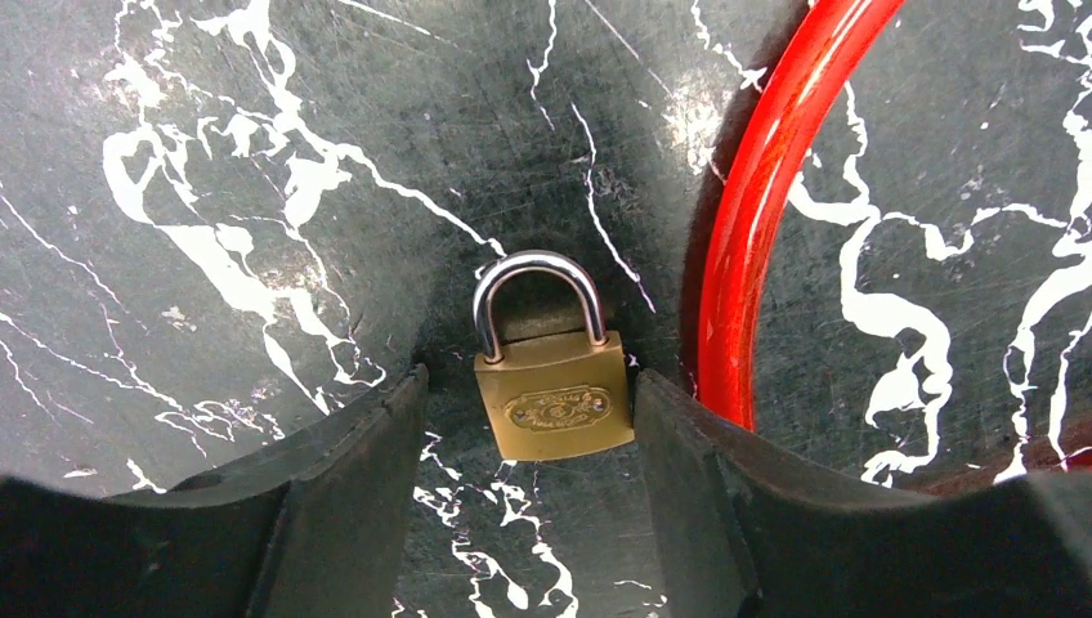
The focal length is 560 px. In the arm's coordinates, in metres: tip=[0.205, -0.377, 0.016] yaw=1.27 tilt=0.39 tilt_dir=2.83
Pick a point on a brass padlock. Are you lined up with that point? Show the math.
Brass padlock: pixel (551, 379)
Where the gripper would land: (527, 380)
Offset right in the image ~ 0.006 m
Offset up in the image ~ 0.006 m
Image right, in the arm's axes = (cos(yaw), sin(yaw)) = (cos(1.27), sin(1.27)) = (0.296, 0.955)
Image up, in the arm's axes = (-sin(yaw), cos(yaw)) = (-0.955, 0.296)
Move = offset right * image right + offset up * image up = 0.006 * (0.296, 0.955) + 0.006 * (-0.955, 0.296) = (-0.004, 0.008) m
Target = tip + move = (0.205, -0.377) + (-0.004, 0.008) = (0.201, -0.369) m
Length of the move = sqrt((-0.004)**2 + 0.008**2) = 0.009 m
Lined up (within 0.02 m)? 0.009 < 0.02, so yes
